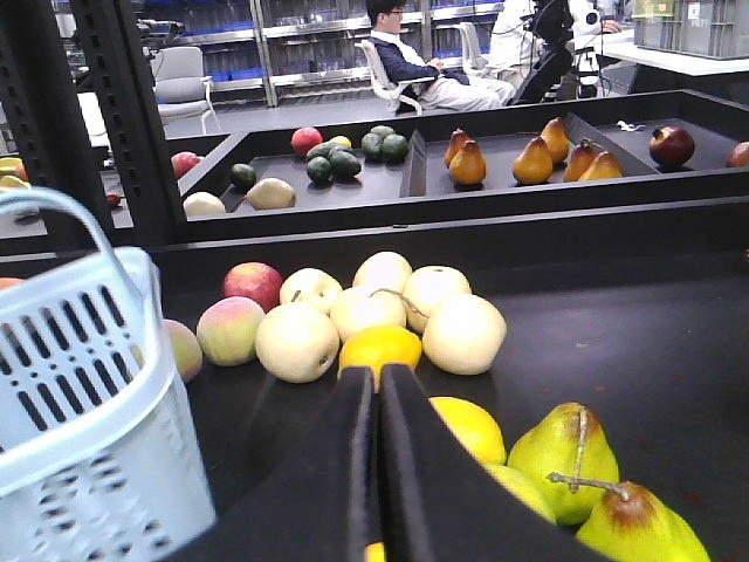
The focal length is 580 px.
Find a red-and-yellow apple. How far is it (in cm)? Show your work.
Pixel: (227, 324)
Opposite edges: (220, 366), (236, 296)
Apparent size = √((236 − 220)² + (366 − 296)²) = 72 px
Real size ≈ 7.9 cm
Depth = focal length × real size ÷ apparent size = 580 × 7.9 ÷ 72 = 63.6 cm
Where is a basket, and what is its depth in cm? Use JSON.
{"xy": [102, 477], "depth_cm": 28.4}
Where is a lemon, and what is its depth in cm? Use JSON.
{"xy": [472, 424], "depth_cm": 43.9}
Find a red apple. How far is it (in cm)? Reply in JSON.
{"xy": [672, 143], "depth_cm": 108.6}
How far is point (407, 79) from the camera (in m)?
3.138
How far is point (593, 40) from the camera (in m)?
2.115
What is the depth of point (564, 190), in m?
0.875
